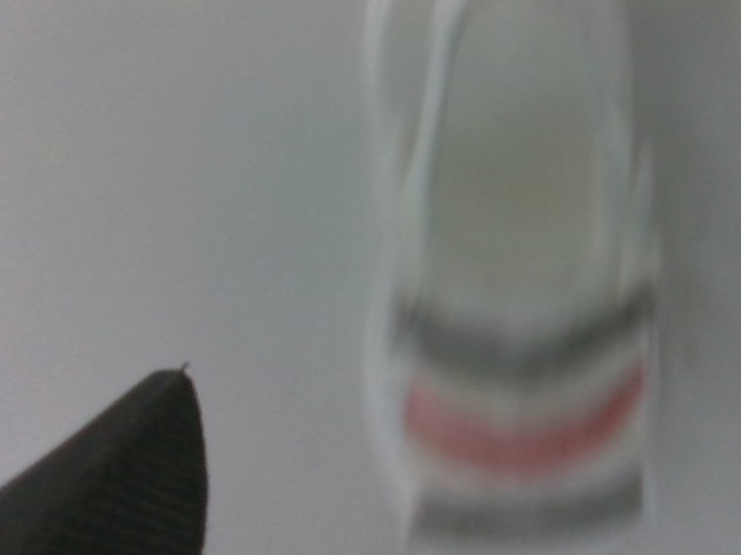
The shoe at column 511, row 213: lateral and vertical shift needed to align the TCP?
0.7 centimeters to the right; 0.3 centimeters up.

